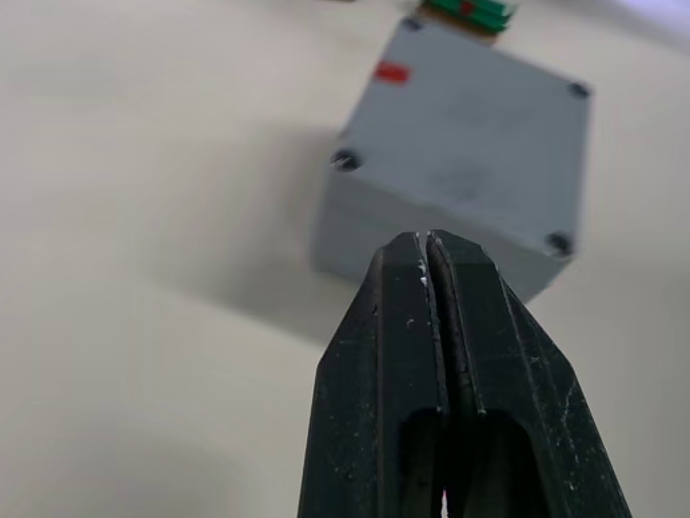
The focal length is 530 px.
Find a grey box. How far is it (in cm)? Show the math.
Position in the image: (462, 140)
Endpoints: (340, 137), (578, 197)
Span in the image = sqrt((578 - 340)^2 + (197 - 137)^2) = 245 px
True span: about 6.6 cm
Depth = focal length * true span / span in the image = 530 * 6.6 / 245 = 14.3 cm
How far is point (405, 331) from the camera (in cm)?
6.5
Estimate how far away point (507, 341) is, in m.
0.06
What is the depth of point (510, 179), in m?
0.14
